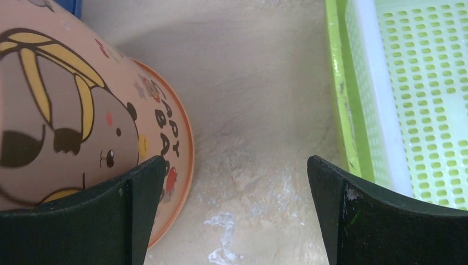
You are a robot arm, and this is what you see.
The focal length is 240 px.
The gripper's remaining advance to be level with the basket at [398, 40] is 6.6 inches.
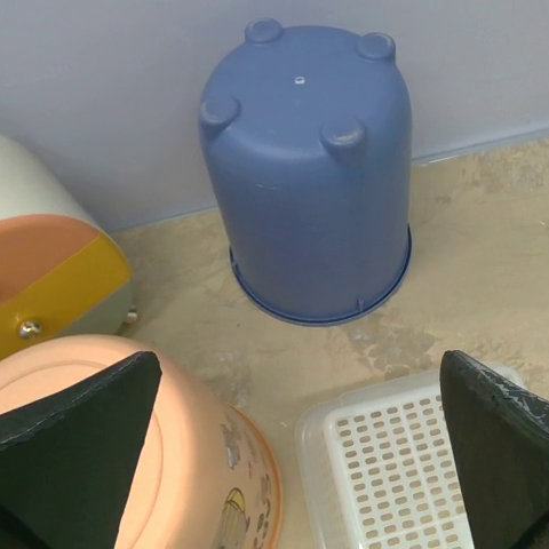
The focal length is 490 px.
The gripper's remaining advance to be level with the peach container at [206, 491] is 1.0 inches.
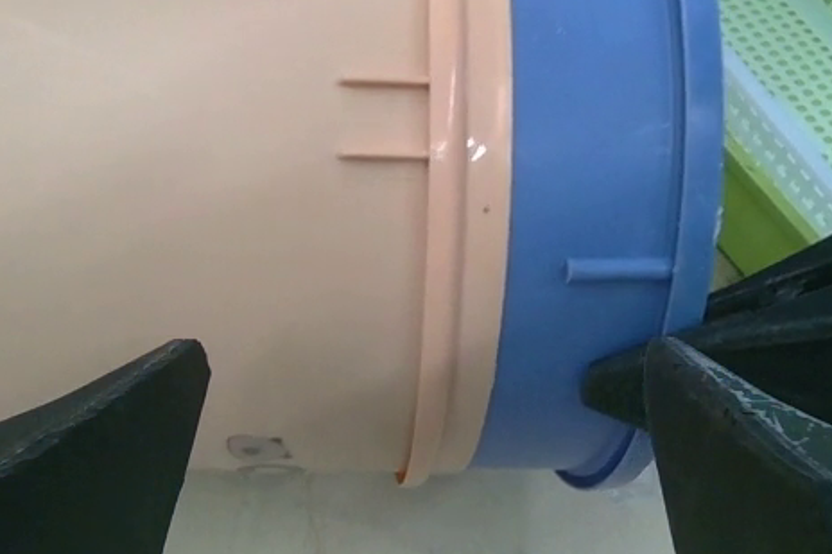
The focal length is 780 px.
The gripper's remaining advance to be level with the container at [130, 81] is 2.1 inches.
